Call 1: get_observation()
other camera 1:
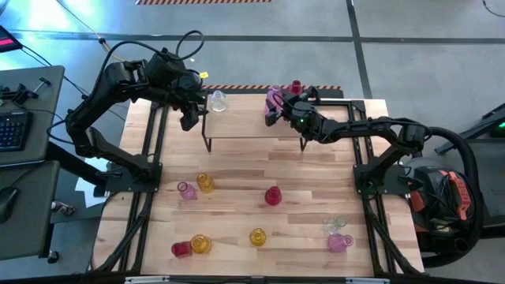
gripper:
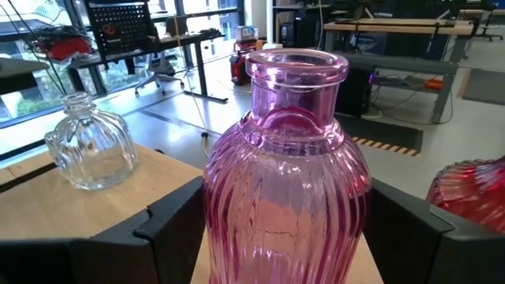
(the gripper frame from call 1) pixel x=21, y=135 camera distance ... 8.3 ft
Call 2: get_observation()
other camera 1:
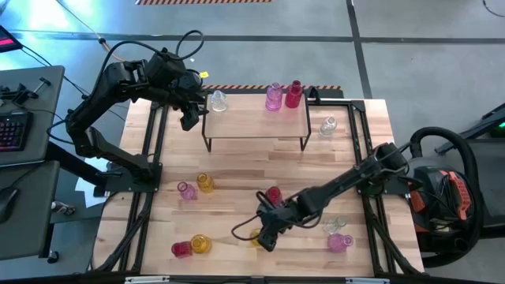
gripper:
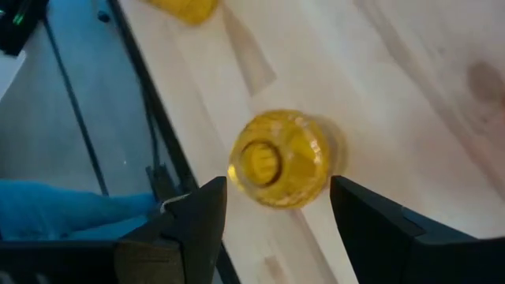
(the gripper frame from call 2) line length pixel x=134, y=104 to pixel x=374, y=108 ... 4.5 ft
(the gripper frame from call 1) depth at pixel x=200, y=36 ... 8.4 ft
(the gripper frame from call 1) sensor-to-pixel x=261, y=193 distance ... 0.3 ft
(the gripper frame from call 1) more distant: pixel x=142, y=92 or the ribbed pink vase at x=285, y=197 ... pixel x=142, y=92
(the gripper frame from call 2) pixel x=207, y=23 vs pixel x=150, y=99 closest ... pixel x=207, y=23
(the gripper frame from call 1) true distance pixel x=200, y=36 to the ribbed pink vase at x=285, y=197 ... 9.1 ft
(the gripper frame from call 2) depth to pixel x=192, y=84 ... 0.9 ft
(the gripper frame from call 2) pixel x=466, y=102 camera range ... 0.5 ft
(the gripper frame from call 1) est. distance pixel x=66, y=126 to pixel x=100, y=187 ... 0.2 ft
